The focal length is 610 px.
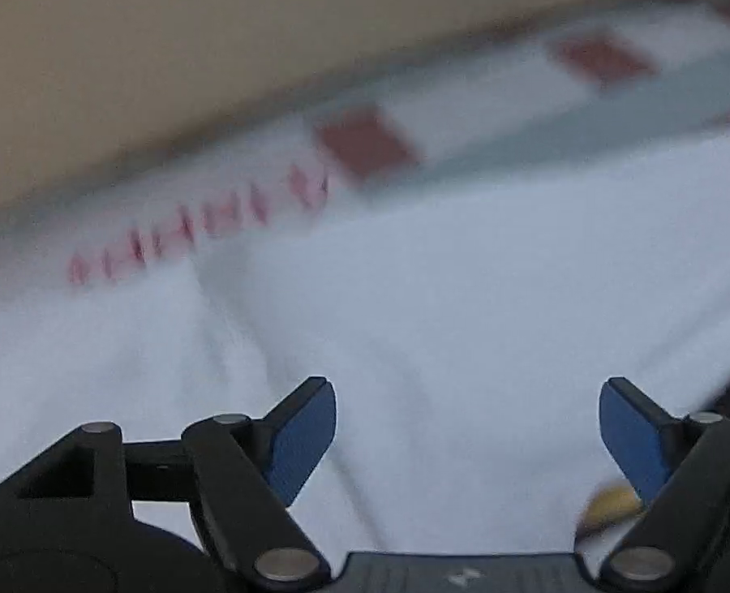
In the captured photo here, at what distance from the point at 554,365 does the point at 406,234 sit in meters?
0.081

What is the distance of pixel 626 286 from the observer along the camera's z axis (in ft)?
0.691

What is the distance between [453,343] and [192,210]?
5.52 inches

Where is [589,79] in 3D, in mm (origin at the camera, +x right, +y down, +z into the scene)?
(130, -128, 324)

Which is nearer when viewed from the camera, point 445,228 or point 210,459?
point 210,459

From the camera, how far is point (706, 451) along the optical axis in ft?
0.269

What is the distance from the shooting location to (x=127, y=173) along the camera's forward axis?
294 mm

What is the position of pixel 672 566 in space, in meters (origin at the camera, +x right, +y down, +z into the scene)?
(0.033, 0.031, 0.058)

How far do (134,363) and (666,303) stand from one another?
0.193 meters

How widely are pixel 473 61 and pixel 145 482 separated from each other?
12.52 inches

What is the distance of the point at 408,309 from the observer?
214 mm

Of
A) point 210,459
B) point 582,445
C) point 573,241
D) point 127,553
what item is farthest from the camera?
point 573,241

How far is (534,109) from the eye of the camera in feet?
1.000

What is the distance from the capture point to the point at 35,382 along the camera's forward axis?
20.1 centimetres

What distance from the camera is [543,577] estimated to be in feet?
0.196

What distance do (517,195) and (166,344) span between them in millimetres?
154

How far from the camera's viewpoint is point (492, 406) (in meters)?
0.185

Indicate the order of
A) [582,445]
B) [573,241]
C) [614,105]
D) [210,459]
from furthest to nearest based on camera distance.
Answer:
[614,105]
[573,241]
[582,445]
[210,459]

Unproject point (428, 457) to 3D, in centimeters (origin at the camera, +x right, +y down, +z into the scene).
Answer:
(1.8, 4.8, 17.5)

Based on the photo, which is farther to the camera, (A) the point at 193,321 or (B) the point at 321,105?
(B) the point at 321,105

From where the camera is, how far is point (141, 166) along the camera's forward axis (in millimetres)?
297

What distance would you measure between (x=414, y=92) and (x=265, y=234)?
133mm
